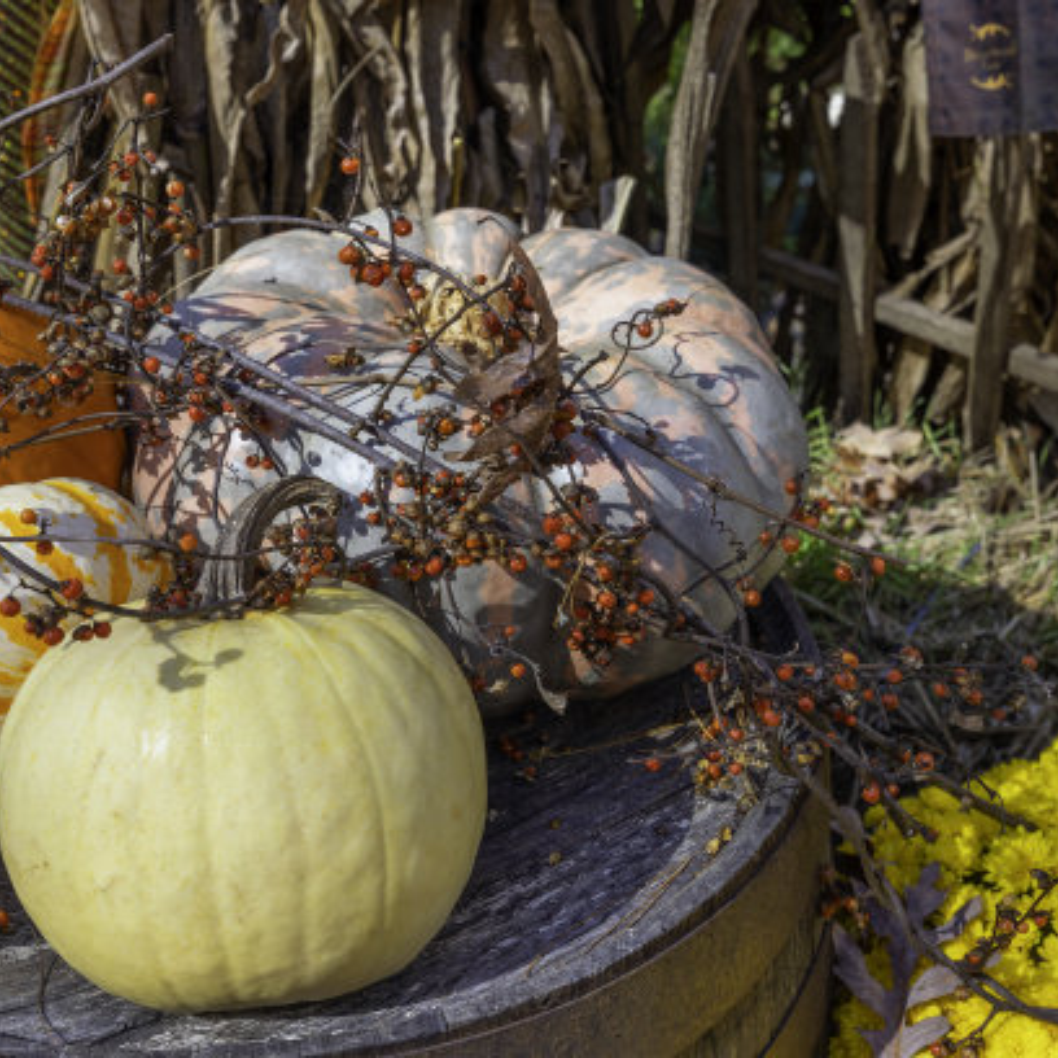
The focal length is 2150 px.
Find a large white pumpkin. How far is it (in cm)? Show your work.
Pixel: (245, 799)
Edges: (1, 846), (483, 758)
Span in pixels = sqrt((483 - 1)^2 + (846 - 758)^2) = 490 px
Actual span: about 18.9 cm
Distance from the camera = focal length * actual span / span in pixels = 2150 * 18.9 / 490 = 82.9 cm
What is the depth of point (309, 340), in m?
1.011
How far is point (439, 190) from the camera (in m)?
1.293
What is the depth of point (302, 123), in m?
1.278
